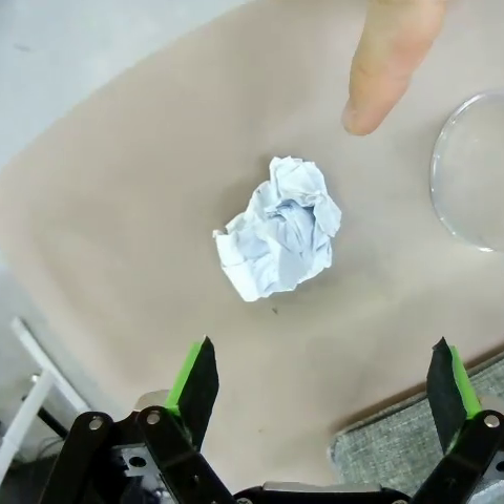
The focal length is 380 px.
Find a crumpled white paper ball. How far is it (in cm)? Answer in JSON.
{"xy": [278, 242], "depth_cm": 14.9}
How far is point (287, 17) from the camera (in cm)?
14.9
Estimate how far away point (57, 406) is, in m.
1.236
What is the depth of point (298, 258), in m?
0.160
